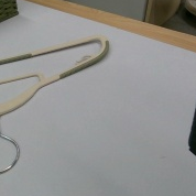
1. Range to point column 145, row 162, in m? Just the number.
0.257
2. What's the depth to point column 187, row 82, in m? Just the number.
0.359
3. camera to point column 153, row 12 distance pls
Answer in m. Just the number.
1.570
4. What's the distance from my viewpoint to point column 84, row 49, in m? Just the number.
0.413
